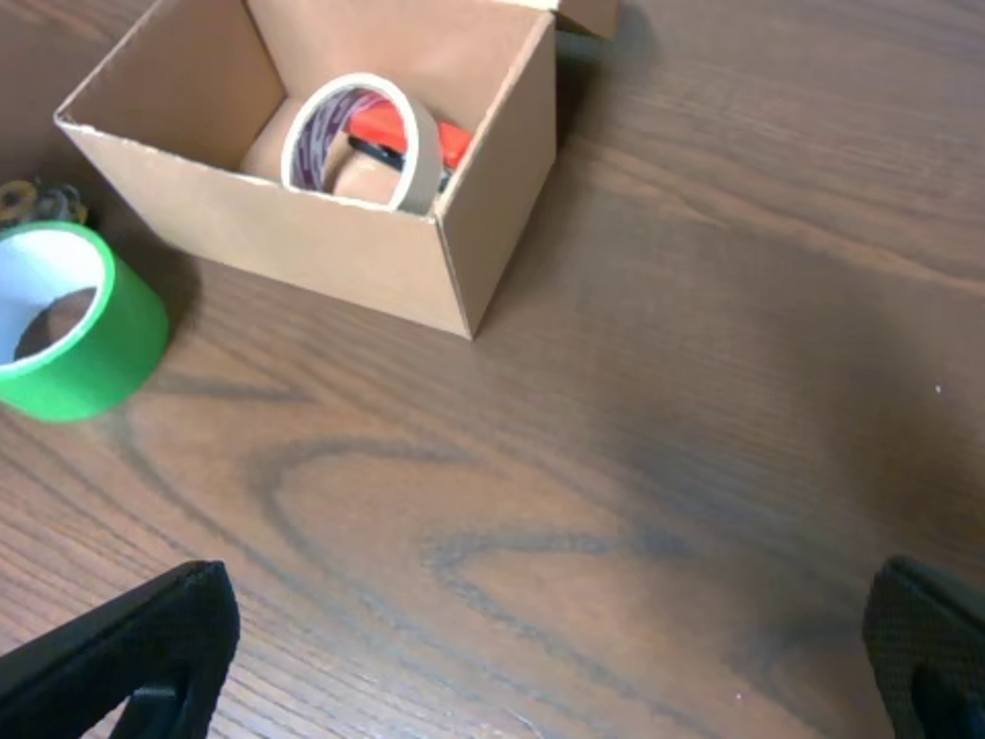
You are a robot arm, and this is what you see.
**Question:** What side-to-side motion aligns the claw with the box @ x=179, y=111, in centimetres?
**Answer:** About 19.9 centimetres left.

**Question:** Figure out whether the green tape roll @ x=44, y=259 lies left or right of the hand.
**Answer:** I'm going with left.

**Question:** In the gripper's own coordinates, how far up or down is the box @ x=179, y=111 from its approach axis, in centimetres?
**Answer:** You'd move 4.8 centimetres up.

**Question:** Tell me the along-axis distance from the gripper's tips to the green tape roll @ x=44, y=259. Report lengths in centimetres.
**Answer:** Around 26.1 centimetres to go.

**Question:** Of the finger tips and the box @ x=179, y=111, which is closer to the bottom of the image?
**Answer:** The finger tips are nearer the bottom of the image than the box @ x=179, y=111.

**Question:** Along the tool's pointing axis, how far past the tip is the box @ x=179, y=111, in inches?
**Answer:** 12.1 inches or so.

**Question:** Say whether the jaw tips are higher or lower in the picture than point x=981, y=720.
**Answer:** The jaw tips are higher in the picture.

